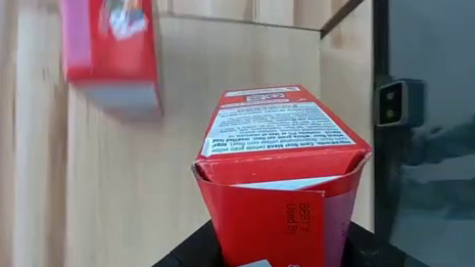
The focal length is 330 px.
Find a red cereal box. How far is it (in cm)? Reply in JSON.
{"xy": [108, 19], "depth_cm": 15.8}
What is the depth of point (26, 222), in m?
0.301
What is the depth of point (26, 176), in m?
0.301
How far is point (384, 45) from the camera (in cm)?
37.6
